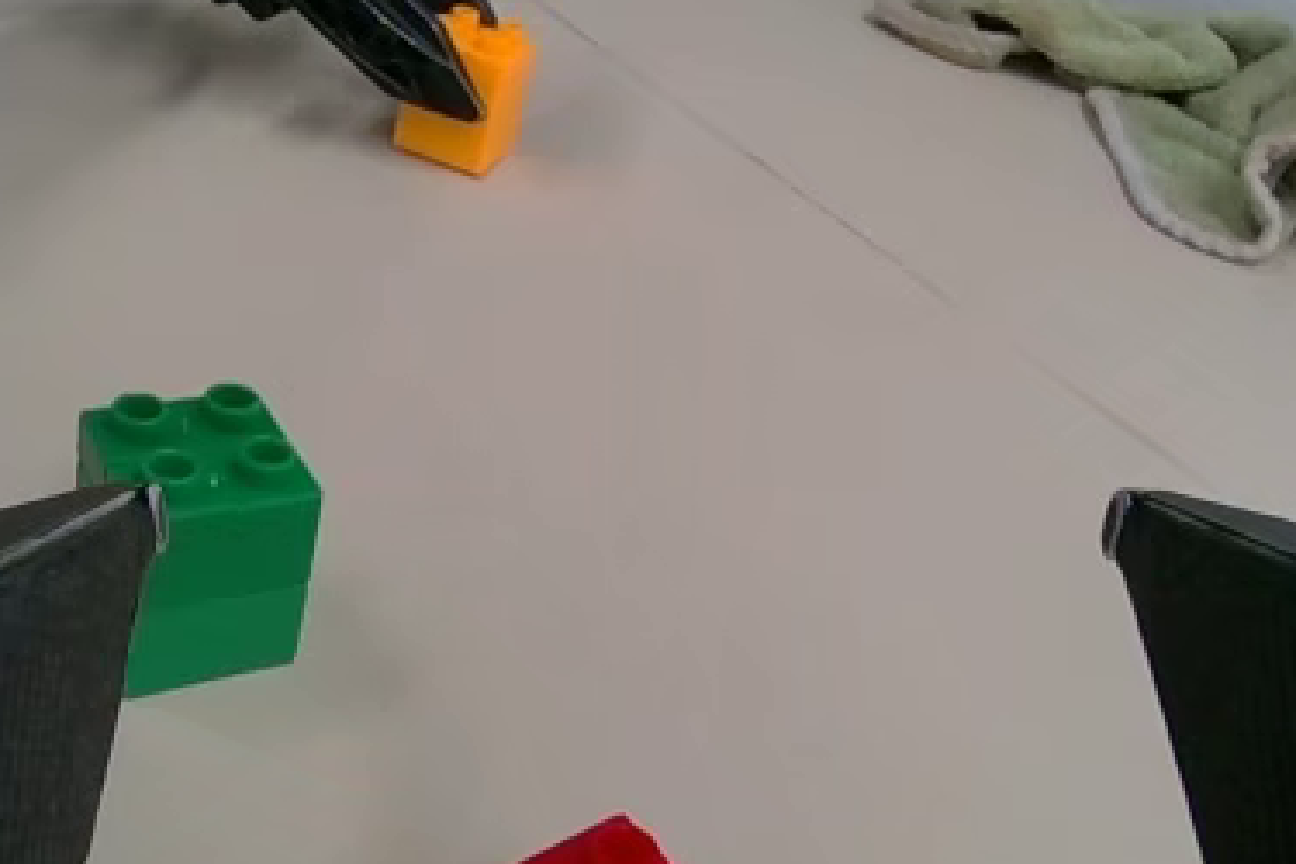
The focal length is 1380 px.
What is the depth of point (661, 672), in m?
0.252
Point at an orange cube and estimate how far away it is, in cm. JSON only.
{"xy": [495, 53], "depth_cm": 40.9}
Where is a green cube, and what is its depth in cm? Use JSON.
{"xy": [243, 502], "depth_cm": 20.9}
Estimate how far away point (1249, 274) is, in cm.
52.4
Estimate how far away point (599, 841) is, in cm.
16.7
